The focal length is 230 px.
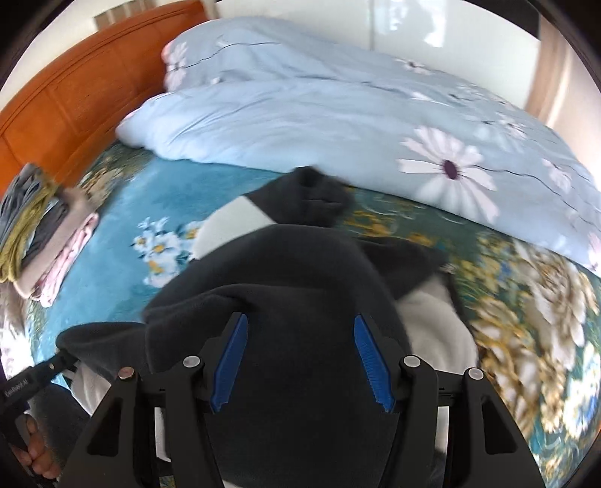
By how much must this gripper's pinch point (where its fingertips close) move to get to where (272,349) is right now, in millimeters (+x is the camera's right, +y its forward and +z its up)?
(-20, 23, -27)

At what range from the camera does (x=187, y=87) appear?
0.626 m

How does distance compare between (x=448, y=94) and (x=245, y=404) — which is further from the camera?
(x=448, y=94)

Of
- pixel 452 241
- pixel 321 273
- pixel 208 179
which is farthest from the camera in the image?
pixel 208 179

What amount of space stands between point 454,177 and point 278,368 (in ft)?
1.140

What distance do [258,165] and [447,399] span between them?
0.412 meters

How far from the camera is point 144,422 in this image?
47mm

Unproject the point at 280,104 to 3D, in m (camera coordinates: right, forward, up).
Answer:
(-0.045, 0.432, 0.346)

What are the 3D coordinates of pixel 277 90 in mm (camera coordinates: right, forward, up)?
(-57, 454, 413)

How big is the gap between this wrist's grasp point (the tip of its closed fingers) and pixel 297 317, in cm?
3.4

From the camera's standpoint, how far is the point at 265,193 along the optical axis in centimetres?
30.3

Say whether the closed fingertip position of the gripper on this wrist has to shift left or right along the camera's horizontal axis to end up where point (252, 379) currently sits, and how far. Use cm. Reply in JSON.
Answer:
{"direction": "left", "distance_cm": 3.5}

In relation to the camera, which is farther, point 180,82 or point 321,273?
point 180,82

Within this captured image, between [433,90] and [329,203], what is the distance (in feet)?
1.804

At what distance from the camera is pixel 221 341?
0.289 feet

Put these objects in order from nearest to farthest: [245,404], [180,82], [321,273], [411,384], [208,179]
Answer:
[411,384], [245,404], [321,273], [208,179], [180,82]

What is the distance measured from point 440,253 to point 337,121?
0.300 m

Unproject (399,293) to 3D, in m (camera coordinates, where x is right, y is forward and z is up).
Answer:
(0.100, 0.216, -0.035)

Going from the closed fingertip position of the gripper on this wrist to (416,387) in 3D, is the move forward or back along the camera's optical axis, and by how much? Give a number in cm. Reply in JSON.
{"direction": "back", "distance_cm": 7.0}

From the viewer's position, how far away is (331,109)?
0.399 meters

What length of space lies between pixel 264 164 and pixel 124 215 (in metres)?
0.333

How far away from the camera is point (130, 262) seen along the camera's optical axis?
32.7cm

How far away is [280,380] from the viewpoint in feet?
0.467

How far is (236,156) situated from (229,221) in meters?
0.178

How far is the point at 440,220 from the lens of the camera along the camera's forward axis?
0.291 m

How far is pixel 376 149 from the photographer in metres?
0.327

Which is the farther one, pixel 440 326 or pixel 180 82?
pixel 180 82
